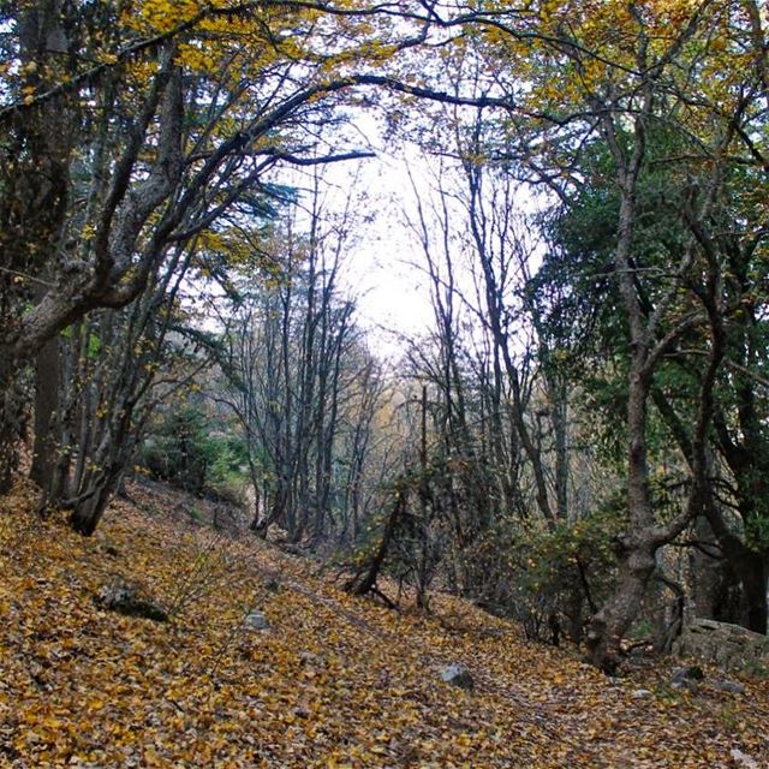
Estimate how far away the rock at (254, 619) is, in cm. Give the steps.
Endpoints: (243, 620), (268, 620)
Actual size ≈ 25.0 cm
Size in pixels = 268 - 243 = 25 px
Focal length ≈ 750 px
Depth = focal length · actual size / size in pixels = 750 · 25.0 / 25 = 750.0 cm
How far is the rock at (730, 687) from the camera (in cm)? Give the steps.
Endpoints: (713, 683), (744, 689)
Actual size ≈ 38.1 cm
Size in pixels = √((744 - 713)² + (689 - 683)²) = 32 px
Depth = focal length · actual size / size in pixels = 750 · 38.1 / 32 = 893.0 cm
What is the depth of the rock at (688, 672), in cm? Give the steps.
Endpoints: (672, 674), (704, 674)
Actual size ≈ 37.7 cm
Size in pixels = 704 - 672 = 32 px
Depth = focal length · actual size / size in pixels = 750 · 37.7 / 32 = 883.6 cm
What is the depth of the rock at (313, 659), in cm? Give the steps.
Endpoints: (300, 658), (325, 662)
Actual size ≈ 23.7 cm
Size in pixels = √((325 - 300)² + (662 - 658)²) = 25 px
Depth = focal length · actual size / size in pixels = 750 · 23.7 / 25 = 711.0 cm
